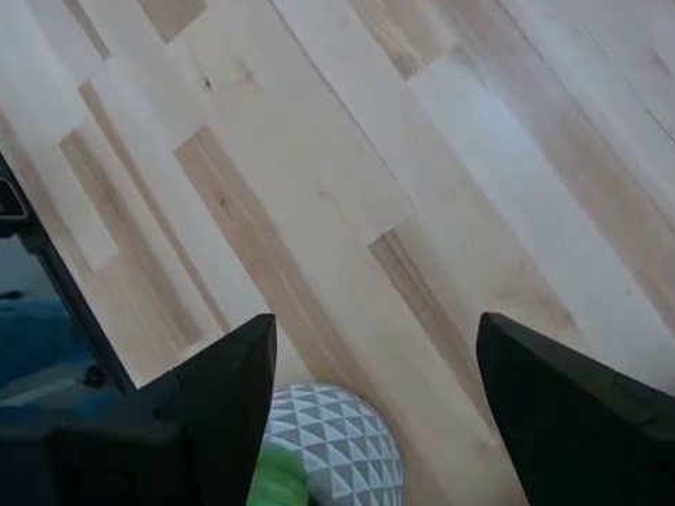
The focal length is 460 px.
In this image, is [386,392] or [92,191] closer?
[386,392]

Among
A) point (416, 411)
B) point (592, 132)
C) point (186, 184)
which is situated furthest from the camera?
point (186, 184)

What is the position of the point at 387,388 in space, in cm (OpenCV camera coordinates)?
(3.6, 9.9, 33.0)

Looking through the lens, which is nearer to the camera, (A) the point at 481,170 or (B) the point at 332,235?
(A) the point at 481,170

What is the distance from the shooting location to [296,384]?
0.35 m

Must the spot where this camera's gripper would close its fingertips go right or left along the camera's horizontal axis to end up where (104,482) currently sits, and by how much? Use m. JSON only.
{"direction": "left", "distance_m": 0.032}

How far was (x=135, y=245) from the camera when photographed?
37.9 cm

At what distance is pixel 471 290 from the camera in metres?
0.31

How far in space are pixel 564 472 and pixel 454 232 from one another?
25.3cm

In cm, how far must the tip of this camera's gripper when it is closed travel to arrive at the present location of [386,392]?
23.7

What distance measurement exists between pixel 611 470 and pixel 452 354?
263 millimetres

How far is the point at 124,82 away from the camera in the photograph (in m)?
0.38

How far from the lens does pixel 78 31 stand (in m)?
0.39

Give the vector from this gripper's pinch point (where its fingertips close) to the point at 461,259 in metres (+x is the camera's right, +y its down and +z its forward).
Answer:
(0.075, -0.015, 0.206)

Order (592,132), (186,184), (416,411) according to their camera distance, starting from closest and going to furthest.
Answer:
(592,132) → (416,411) → (186,184)

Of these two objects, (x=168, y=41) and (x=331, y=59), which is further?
(x=168, y=41)

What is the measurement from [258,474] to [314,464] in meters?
0.04

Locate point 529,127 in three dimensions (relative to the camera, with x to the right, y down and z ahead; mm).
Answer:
(128, -84, 302)

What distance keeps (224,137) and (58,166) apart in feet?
0.53

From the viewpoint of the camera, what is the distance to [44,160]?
400 mm

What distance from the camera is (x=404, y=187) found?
323 mm

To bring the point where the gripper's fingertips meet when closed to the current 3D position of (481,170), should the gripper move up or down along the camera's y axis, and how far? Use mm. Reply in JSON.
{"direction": "up", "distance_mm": 75}

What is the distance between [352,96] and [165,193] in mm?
169

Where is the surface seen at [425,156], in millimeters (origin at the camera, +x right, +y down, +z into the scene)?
(62, -67, 319)

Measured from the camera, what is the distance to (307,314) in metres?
0.34

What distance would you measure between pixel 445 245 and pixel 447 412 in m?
0.12

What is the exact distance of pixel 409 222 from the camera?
12.72 inches
